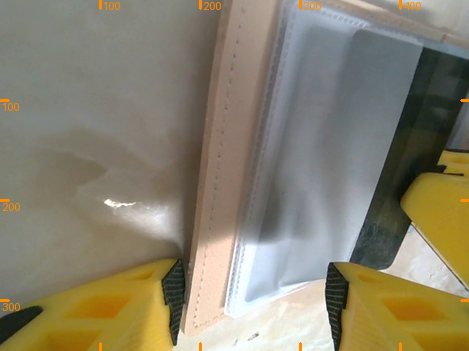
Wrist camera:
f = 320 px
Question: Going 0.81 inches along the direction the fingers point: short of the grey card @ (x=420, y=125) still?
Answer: yes

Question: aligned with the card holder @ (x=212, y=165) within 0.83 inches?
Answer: no

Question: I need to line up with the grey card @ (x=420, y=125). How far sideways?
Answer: right by 2.3 inches

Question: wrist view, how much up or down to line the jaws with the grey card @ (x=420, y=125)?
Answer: up by 1.3 inches

